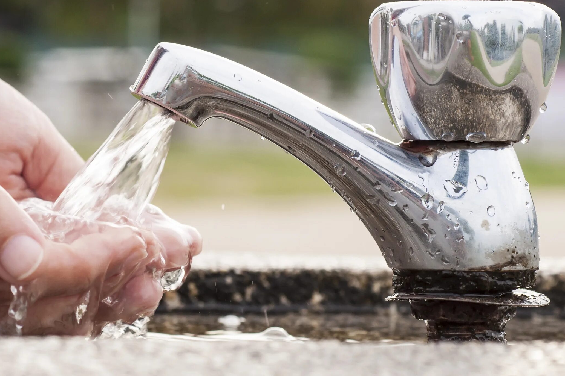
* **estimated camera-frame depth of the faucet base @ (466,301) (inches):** 15.8
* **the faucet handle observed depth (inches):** 15.5
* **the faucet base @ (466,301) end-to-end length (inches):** 1.8
